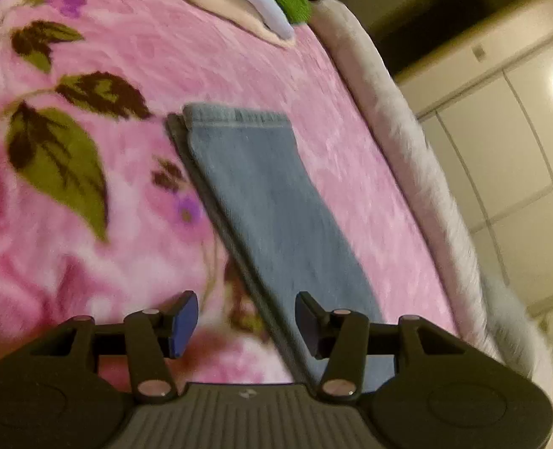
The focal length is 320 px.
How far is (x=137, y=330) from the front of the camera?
0.083 metres

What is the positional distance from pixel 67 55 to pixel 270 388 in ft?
0.714

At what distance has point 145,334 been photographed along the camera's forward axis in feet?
0.269

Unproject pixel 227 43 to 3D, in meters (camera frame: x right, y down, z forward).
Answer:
(-0.059, -0.232, 0.355)

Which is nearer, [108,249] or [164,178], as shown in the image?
[108,249]

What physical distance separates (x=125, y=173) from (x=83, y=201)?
0.111ft

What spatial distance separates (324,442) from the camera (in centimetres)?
4.7

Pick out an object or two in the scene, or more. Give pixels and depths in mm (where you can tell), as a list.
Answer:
- pale rolled quilt (414, 138): 773 mm
- pink floral blanket (118, 50): 190 mm
- jeans (275, 214): 253 mm
- quilt stand cream wardrobe doors (524, 155)

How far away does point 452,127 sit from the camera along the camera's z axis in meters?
1.771

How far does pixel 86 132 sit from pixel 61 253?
0.072 m

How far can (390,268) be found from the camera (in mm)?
499

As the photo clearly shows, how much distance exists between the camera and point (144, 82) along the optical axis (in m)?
0.201

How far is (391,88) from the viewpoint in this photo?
2.596 feet

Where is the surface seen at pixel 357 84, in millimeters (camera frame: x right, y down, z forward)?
(227, -383, 792)

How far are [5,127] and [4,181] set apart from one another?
0.031 metres

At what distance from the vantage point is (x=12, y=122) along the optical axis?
112mm

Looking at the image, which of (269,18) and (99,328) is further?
(269,18)

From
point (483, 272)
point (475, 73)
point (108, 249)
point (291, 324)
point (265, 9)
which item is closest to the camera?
point (108, 249)
